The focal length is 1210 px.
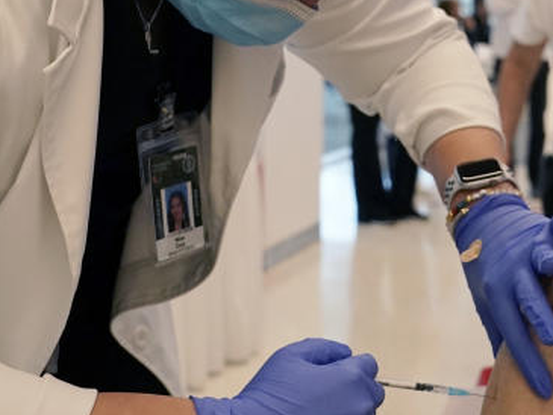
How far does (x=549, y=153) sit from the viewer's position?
147 inches

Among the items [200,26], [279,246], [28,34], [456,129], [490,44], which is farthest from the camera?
[490,44]

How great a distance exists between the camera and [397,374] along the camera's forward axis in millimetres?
3848

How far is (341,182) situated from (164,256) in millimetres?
7253

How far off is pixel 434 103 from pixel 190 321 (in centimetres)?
216

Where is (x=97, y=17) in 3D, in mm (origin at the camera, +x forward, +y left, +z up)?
(1212, 177, 190)

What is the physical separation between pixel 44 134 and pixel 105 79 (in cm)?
18

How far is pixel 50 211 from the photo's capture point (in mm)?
1227

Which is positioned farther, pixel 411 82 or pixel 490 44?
pixel 490 44

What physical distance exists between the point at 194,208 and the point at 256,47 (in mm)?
210

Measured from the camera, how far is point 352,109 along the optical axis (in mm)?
6733

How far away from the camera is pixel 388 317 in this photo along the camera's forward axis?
15.1 ft

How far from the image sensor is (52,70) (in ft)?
3.76

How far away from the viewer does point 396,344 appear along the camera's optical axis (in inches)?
167

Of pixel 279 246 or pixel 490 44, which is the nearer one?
pixel 279 246

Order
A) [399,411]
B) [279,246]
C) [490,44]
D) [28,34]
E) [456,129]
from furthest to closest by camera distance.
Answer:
[490,44] → [279,246] → [399,411] → [456,129] → [28,34]

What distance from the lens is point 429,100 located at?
1.59m

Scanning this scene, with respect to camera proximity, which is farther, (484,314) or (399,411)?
(399,411)

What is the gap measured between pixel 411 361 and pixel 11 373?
304cm

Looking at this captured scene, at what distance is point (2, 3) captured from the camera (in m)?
1.09

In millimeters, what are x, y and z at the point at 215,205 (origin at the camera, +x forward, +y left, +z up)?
(1547, 76, 4)

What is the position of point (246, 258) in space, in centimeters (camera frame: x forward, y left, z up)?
(388, 9, -16)

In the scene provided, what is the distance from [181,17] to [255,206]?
8.04 ft
